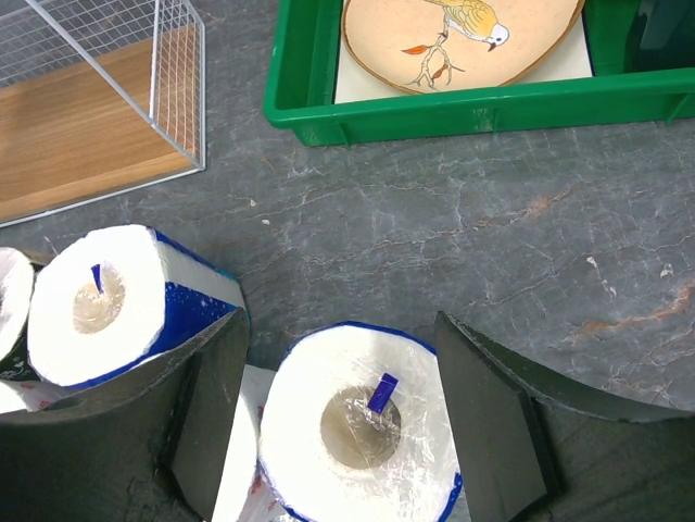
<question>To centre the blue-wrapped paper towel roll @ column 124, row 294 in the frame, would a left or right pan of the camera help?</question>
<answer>left</answer>
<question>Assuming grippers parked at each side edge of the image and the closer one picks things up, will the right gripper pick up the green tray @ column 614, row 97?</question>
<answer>yes</answer>
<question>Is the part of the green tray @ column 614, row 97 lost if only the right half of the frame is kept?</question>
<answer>no</answer>
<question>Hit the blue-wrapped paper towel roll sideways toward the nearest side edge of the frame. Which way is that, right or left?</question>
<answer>left</answer>
